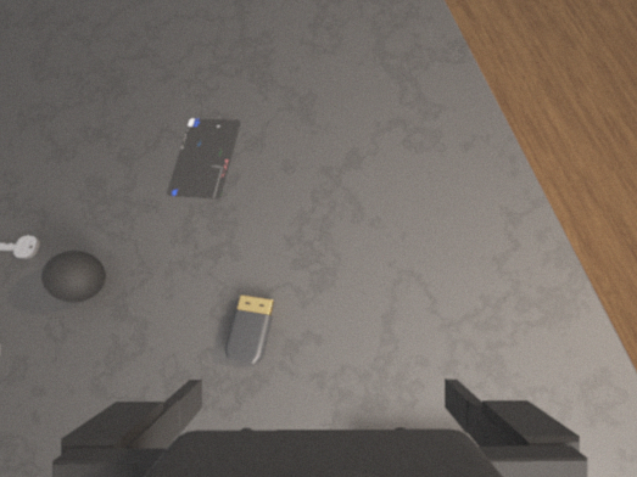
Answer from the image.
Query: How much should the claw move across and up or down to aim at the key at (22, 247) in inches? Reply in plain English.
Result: The alignment correction needed for the key at (22, 247) in the gripper frame is 11.0 in to the left and 2.5 in up.
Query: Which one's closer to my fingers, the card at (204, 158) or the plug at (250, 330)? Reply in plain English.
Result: Of the card at (204, 158) and the plug at (250, 330), the manipulator's fingertips sit nearer to the plug.
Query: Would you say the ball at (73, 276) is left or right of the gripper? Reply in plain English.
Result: To grasp the ball at (73, 276), the jaws have to slide left.
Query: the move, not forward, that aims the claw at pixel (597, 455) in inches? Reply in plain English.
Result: Relative to where the gripper currently aims, pixel (597, 455) lies 6.7 in to the right and 2.8 in down.
